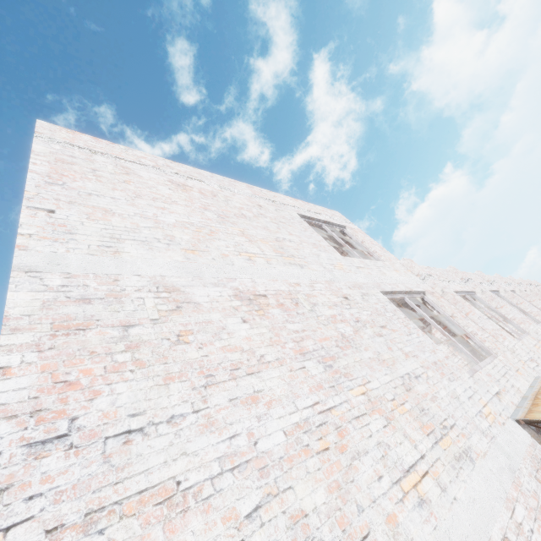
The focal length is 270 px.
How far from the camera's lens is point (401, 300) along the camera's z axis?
27.0ft

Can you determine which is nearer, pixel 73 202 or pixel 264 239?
pixel 73 202

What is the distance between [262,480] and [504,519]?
258cm

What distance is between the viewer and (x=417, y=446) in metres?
2.87

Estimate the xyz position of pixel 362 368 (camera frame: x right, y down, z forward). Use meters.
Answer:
(1.19, 1.28, 3.51)

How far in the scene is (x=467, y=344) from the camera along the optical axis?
727cm

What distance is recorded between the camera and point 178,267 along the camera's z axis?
3488mm

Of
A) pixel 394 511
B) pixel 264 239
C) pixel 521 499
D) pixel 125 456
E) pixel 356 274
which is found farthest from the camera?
pixel 356 274

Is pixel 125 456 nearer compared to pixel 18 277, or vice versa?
pixel 125 456

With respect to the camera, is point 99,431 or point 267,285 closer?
point 99,431

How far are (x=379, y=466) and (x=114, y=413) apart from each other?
2.31m

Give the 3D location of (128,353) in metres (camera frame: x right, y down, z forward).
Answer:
(-1.18, 0.69, 2.26)

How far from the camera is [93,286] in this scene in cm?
265

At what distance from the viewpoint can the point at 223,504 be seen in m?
1.74

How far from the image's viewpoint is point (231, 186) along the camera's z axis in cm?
738

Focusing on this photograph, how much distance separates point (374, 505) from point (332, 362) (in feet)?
4.60

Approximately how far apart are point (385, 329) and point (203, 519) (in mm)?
3942

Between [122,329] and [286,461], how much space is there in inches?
69.5

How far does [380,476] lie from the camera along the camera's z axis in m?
2.39

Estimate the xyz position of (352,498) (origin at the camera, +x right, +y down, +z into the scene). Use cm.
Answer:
(64, 179, 213)

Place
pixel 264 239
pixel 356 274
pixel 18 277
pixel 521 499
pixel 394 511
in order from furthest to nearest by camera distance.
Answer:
pixel 356 274, pixel 264 239, pixel 521 499, pixel 18 277, pixel 394 511

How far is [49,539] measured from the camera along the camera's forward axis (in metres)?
1.32

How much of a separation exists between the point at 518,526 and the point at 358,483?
73.4 inches
